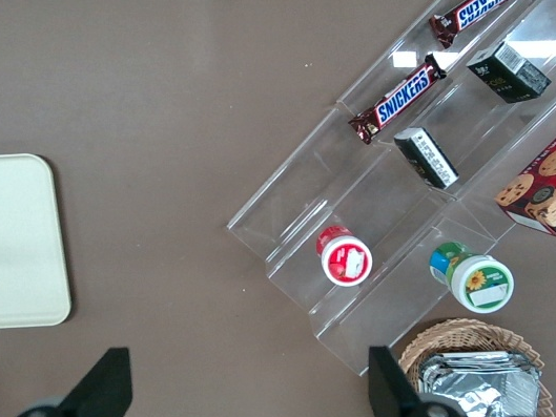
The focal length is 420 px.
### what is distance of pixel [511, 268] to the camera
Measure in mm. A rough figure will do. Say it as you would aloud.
Five hundred ninety-nine millimetres.

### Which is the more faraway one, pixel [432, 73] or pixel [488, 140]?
Pixel [488, 140].

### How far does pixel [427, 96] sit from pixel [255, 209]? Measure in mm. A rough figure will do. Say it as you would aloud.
Two hundred seventy-seven millimetres.

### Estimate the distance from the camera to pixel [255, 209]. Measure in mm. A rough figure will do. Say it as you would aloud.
Five hundred ninety-five millimetres.

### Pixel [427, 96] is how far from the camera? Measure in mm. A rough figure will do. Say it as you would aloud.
Five hundred fifty-two millimetres.

